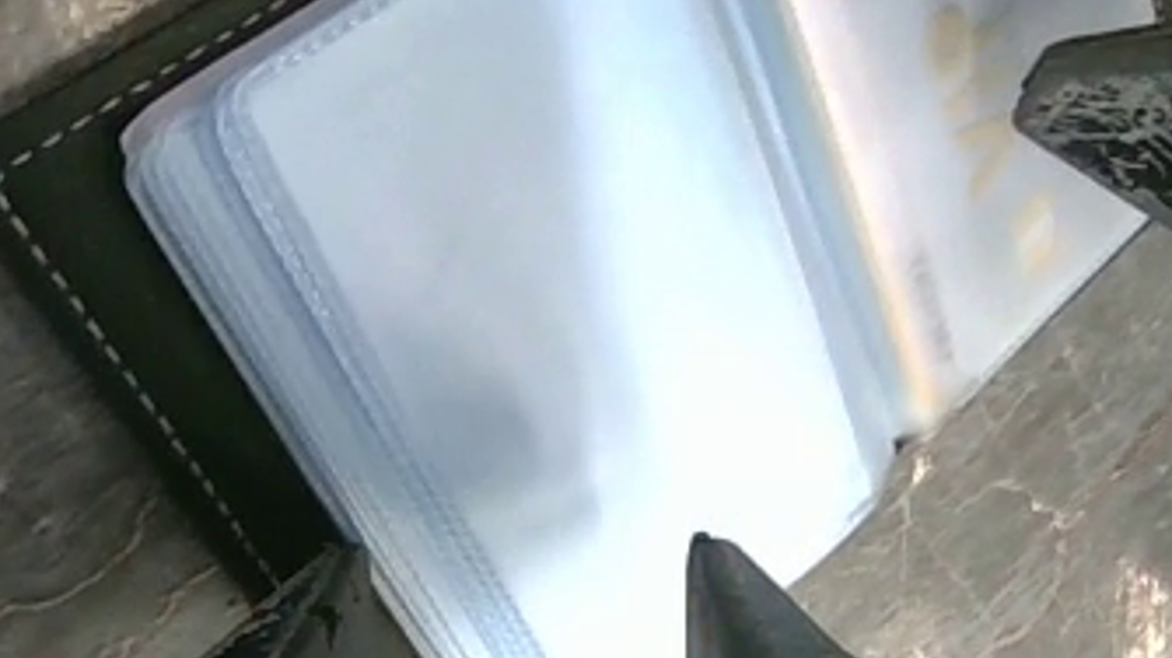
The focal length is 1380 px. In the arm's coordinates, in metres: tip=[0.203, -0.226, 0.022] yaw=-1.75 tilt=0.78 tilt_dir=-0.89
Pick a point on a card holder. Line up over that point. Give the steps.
Card holder: pixel (327, 372)
Where the gripper would land: (485, 561)
Gap right in the image ≈ -0.019 m
Gap up in the image ≈ 0.026 m
Image right, in the arm's axes = (cos(yaw), sin(yaw)) = (cos(-1.75), sin(-1.75)) = (-0.178, -0.984)
Image up, in the arm's axes = (-sin(yaw), cos(yaw)) = (0.984, -0.178)
Move = gap right × image right + gap up × image up = -0.019 × (-0.178, -0.984) + 0.026 × (0.984, -0.178) = (0.029, 0.014) m
New position = tip + move = (0.203, -0.226) + (0.029, 0.014) = (0.232, -0.212) m
Distance to move = √(0.029² + 0.014²) = 0.032 m
Lined up before moving (within 0.02 m)? 0.032 ≥ 0.02, so no
